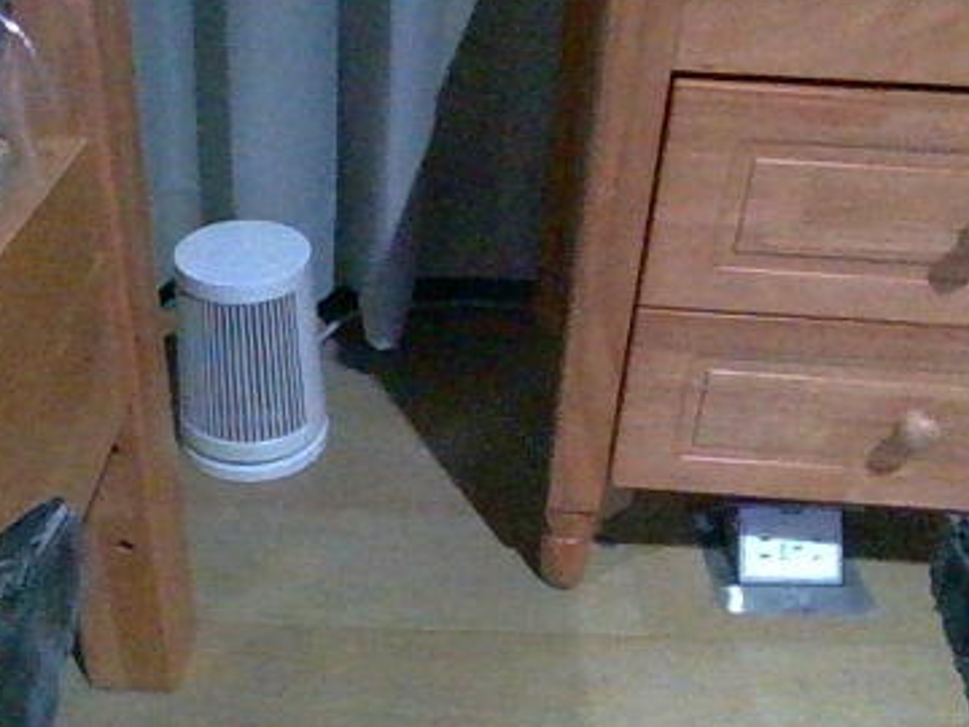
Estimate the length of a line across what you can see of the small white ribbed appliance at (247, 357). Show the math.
True size ≈ 22.0 cm
Edges: (234, 221), (259, 481)
Size in the image = √((259 - 234)² + (481 - 221)²) = 261 px
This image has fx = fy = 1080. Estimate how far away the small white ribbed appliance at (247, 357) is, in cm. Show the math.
Depth = focal length · true size / size in the image = 1080 · 22.0 / 261 = 91.0 cm
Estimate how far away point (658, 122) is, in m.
0.595
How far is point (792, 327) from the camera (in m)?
0.661
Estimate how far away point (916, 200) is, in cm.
60.9
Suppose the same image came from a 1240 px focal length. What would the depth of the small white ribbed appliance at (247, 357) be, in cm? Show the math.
Depth = focal length · true size / size in the image = 1240 · 22.0 / 261 = 104.5 cm
